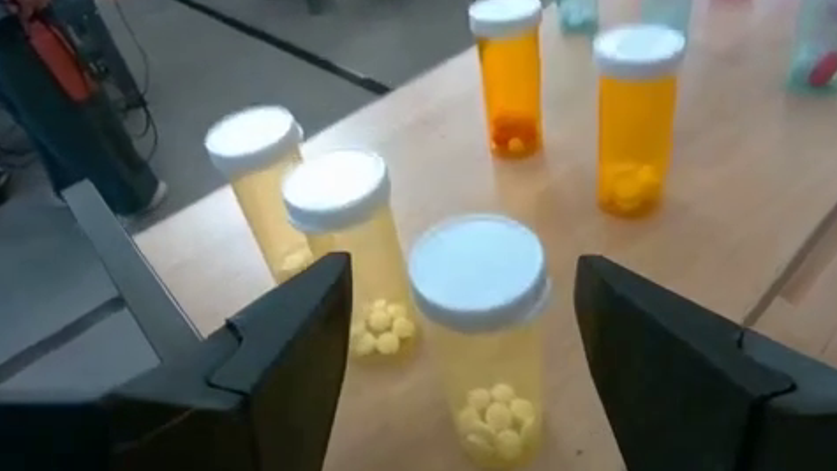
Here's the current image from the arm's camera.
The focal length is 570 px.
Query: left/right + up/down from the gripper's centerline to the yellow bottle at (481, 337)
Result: right by 0.1 in, down by 0.5 in
